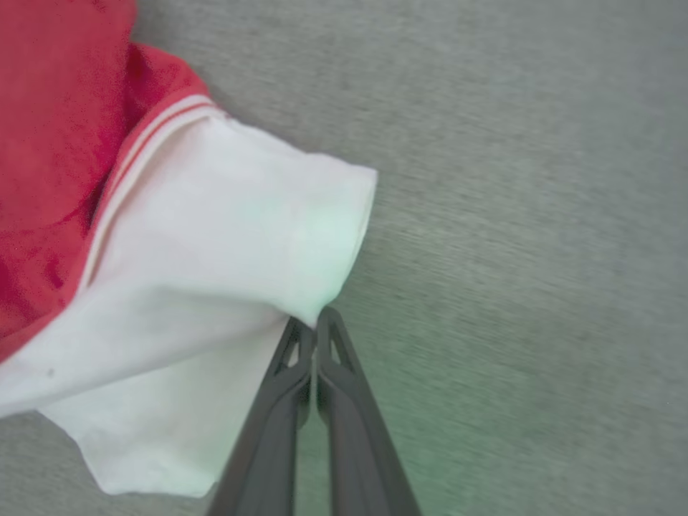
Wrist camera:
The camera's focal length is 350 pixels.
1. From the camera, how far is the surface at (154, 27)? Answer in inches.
5.0 inches
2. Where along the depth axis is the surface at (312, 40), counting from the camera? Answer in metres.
0.134 metres
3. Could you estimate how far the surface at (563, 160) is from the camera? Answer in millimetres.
138 millimetres
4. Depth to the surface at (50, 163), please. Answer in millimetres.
84 millimetres
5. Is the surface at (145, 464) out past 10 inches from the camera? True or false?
false
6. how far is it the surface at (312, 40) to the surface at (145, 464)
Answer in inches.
6.3 inches
